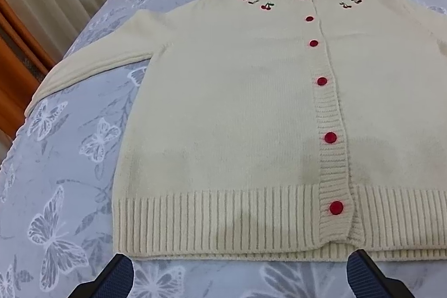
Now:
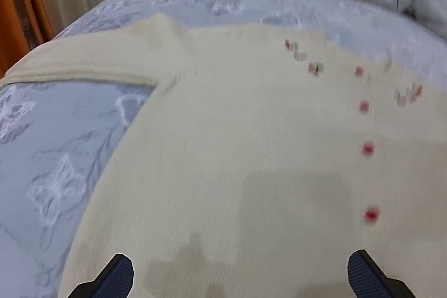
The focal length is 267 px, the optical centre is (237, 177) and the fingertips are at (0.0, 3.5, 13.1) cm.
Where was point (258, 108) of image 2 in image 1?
[227, 45]
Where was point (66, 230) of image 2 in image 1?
[112, 160]
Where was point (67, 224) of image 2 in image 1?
[112, 156]
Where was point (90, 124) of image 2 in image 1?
[114, 95]
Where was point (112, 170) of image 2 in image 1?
[135, 112]
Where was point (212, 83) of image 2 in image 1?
[191, 41]
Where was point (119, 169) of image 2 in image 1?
[140, 110]
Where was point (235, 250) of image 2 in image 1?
[231, 131]
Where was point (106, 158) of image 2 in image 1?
[130, 108]
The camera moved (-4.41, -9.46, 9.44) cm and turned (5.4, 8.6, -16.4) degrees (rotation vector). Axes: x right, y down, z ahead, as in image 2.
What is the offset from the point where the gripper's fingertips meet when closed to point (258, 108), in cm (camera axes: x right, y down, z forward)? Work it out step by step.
Match in image 1: (227, 45)
Lens distortion: too large to triangulate
Estimated depth ≈ 30.4 cm
Right of the camera ≈ 2.5 cm
Down from the camera ≈ -8.1 cm
From the fingertips = (right, down, depth) − fingertips = (2.5, -8.1, 30.4) − (0.0, 3.5, 13.1) = (2.5, -11.6, 17.3) cm
Would closing now pinch that exact spot? no
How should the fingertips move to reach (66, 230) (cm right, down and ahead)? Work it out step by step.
Match in image 1: (112, 160)
Lens distortion: too large to triangulate
Estimated depth ≈ 20.2 cm
Right of the camera ≈ -15.5 cm
Down from the camera ≈ 4.8 cm
From the fingertips = (right, down, depth) − fingertips = (-15.5, 4.8, 20.2) − (0.0, 3.5, 13.1) = (-15.5, 1.3, 7.1) cm
Would closing now pinch that exact spot? no
